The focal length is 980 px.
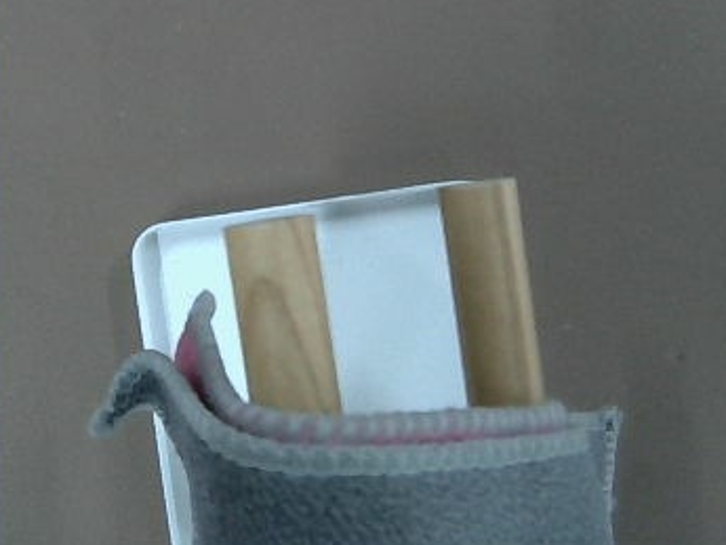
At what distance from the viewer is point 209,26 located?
0.917ft

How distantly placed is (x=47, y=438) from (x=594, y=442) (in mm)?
171

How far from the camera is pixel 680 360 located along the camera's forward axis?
304 millimetres

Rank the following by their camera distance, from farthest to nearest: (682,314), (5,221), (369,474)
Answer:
(682,314) > (5,221) > (369,474)

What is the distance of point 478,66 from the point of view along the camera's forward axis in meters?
0.291

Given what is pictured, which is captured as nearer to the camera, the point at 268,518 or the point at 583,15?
the point at 268,518

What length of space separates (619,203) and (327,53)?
9.7 centimetres

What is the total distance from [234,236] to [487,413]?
0.053 metres

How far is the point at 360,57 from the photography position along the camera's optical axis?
286mm

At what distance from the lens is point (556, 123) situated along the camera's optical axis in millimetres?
295

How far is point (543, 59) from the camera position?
29.3cm

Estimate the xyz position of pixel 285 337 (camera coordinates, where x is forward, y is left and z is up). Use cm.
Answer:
(17.0, 1.3, -1.1)

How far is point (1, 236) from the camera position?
27.6 centimetres

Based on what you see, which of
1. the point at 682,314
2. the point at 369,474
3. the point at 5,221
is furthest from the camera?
the point at 682,314

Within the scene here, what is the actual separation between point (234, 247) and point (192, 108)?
118mm

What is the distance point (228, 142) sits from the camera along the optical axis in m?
0.283

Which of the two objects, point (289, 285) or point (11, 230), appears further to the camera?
point (11, 230)

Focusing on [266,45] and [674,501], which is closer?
[266,45]

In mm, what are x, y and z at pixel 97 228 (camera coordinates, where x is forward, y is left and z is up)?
(280, 77, 13)

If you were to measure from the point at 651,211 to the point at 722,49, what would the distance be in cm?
5.3

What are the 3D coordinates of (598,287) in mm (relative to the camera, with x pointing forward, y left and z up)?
(300, -69, -4)

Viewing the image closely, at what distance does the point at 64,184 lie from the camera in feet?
0.910

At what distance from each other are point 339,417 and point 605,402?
164mm
